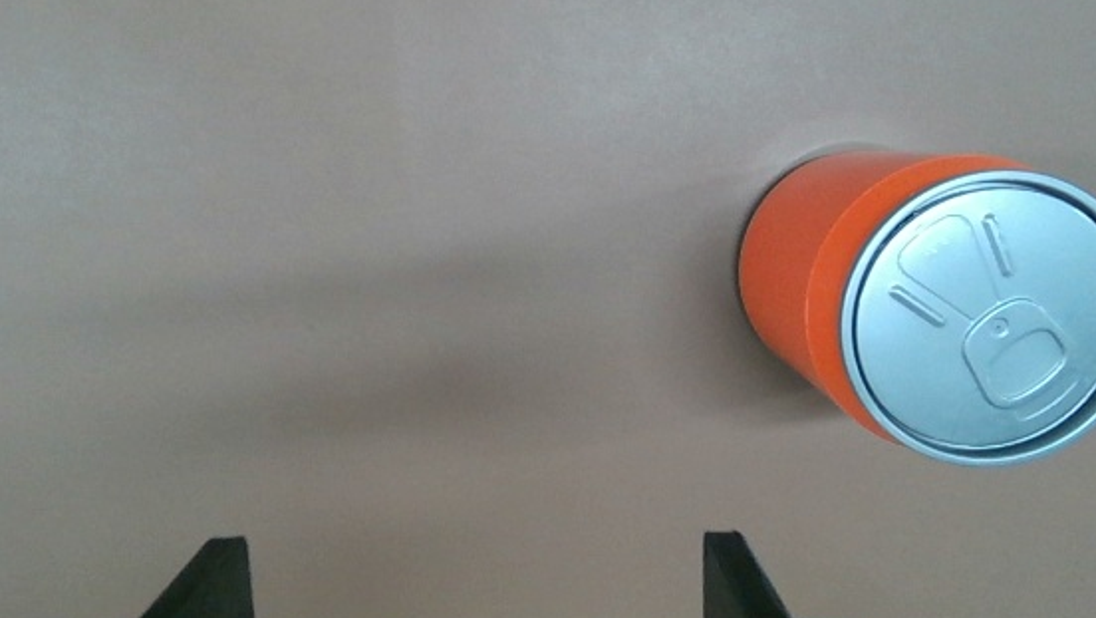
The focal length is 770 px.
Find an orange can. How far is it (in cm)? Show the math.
Location: (958, 297)
Opposite edges: (884, 437), (1000, 158)
Apparent span = sqrt((1000 - 884)**2 + (437 - 158)**2) = 302 px
Actual span ~ 16.6 cm
Distance = focal length * actual span / apparent span = 770 * 16.6 / 302 = 42.3 cm
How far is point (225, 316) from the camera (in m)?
0.638
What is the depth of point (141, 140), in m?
0.616
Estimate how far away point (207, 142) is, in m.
0.615
